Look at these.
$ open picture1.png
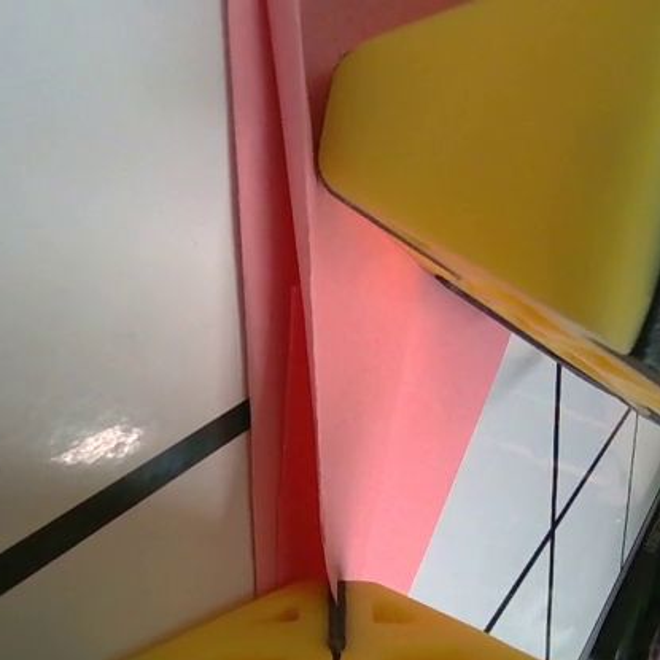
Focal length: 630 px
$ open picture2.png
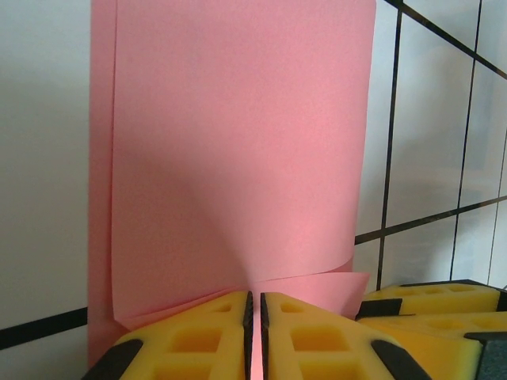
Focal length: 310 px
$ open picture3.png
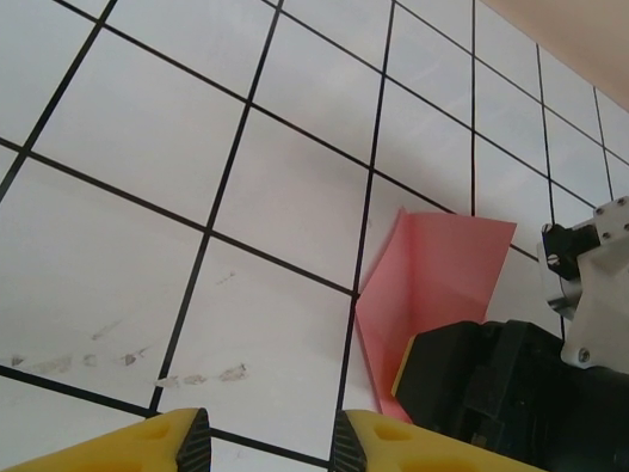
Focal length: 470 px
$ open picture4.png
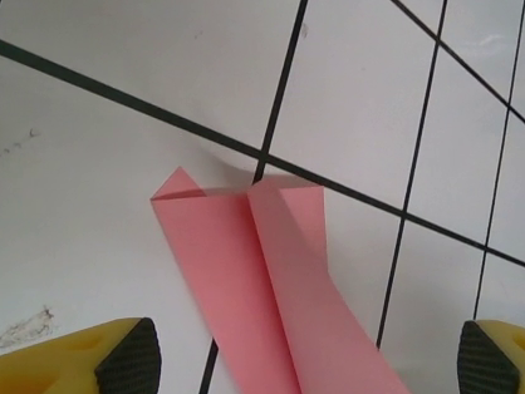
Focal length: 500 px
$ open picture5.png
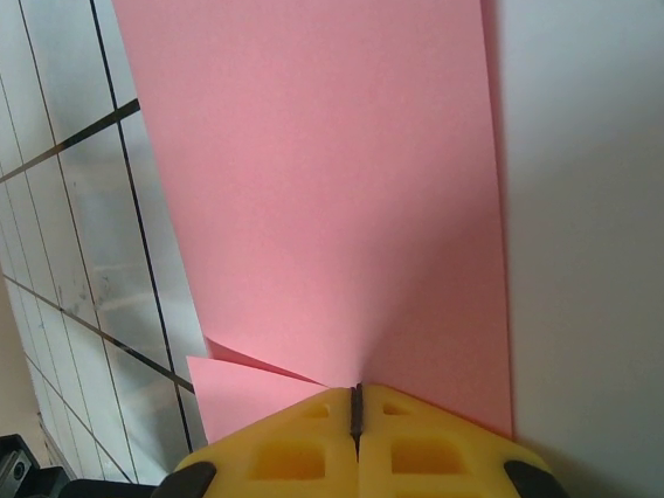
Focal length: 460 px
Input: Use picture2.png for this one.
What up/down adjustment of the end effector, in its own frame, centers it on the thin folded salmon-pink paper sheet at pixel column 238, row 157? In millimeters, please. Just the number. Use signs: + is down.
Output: -42
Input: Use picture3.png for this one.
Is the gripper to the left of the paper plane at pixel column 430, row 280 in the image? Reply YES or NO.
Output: YES.
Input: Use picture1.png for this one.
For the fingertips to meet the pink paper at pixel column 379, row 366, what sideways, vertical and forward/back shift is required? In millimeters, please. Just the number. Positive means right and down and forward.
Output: (6, -32, 19)
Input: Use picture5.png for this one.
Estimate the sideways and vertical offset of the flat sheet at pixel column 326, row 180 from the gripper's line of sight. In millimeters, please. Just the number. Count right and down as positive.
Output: (-6, -43)
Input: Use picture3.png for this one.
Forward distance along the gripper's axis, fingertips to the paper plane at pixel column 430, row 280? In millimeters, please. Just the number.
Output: 212
